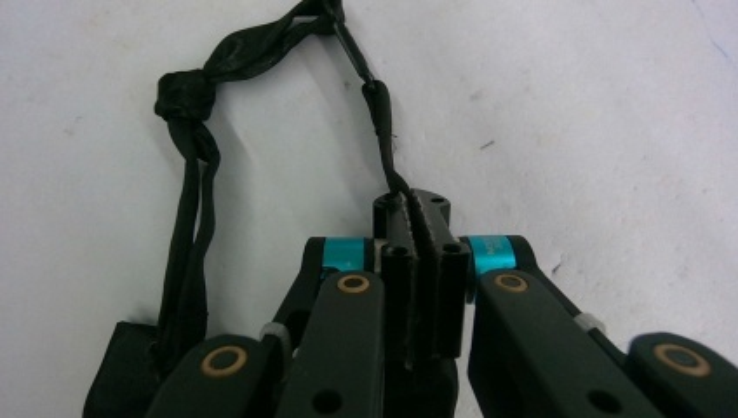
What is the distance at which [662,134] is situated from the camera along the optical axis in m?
0.116

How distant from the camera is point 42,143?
11.3 cm

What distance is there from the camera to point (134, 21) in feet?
0.373

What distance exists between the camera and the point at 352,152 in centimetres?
11.5

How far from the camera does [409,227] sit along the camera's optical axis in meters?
0.088

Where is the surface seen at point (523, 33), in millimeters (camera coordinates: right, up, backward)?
(47, 53, -115)

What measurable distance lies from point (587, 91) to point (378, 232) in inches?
3.13

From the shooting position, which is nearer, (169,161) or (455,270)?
(455,270)

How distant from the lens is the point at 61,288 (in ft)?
0.371

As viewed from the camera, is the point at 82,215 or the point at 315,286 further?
the point at 82,215

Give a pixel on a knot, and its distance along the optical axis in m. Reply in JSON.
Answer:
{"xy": [185, 94], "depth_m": 0.110}

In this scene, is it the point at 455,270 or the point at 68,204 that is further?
the point at 68,204

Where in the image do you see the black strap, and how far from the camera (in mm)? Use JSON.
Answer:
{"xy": [383, 124], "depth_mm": 112}

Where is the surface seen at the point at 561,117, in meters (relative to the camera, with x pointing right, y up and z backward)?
(0.059, 0.028, -0.115)

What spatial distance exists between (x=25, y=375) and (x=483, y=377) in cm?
13.2

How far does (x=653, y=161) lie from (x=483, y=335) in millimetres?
89

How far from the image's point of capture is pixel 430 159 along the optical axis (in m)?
0.115

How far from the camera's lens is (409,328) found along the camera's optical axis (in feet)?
0.261

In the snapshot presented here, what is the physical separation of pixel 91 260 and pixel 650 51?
18.2 cm
